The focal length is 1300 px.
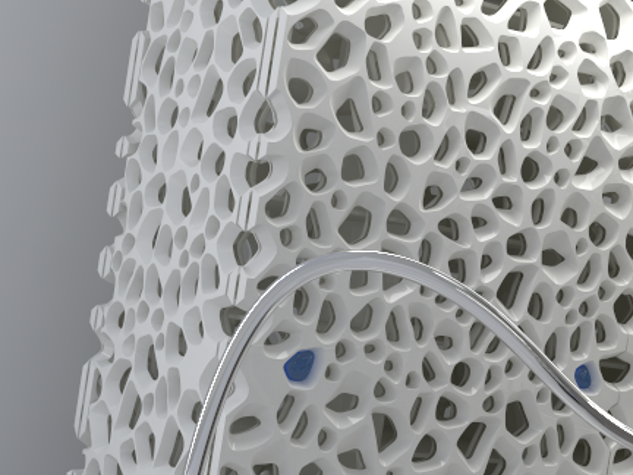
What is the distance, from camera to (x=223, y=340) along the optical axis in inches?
191

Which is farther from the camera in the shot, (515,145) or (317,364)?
(515,145)

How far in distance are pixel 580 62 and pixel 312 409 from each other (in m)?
1.91

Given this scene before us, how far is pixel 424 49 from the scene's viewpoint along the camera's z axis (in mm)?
5228

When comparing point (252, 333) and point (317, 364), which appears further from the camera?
point (317, 364)

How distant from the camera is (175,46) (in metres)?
5.57

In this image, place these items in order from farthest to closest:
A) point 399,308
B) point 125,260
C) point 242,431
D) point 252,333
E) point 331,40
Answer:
point 331,40
point 125,260
point 399,308
point 242,431
point 252,333

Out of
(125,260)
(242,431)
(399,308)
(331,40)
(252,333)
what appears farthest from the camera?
(331,40)

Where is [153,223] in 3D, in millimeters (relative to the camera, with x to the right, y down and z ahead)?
(-696, -60, 5503)

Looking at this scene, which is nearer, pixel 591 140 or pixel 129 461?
pixel 129 461

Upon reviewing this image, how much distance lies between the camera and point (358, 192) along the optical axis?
16.6 feet

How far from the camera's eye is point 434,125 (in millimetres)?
5250

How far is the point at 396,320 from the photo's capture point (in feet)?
17.2

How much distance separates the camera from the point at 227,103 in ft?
16.6

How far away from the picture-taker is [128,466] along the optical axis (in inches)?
211

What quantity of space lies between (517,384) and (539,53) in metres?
1.41

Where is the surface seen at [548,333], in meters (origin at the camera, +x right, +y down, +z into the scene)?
(0.98, 0.41, 5.67)

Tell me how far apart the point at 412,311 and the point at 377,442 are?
2.06 ft

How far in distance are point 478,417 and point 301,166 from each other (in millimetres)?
1370

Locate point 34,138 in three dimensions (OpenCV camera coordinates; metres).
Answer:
(-1.47, -0.52, 6.67)

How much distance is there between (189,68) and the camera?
5363mm

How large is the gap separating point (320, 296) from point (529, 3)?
61.4 inches

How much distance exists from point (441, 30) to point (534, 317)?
4.34 feet
